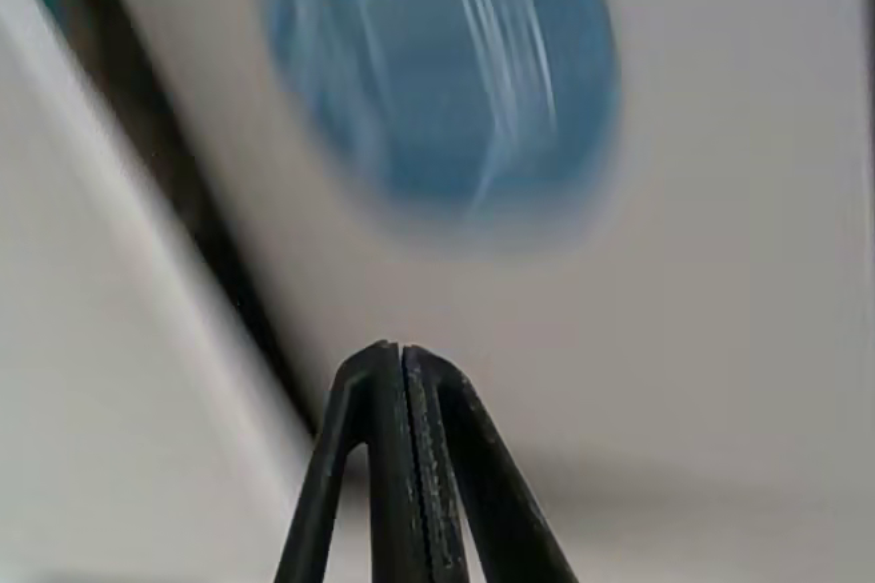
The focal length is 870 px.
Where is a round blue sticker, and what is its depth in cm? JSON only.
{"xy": [443, 70], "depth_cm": 20.1}
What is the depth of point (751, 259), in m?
0.20
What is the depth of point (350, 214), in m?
0.24
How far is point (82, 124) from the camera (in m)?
0.25
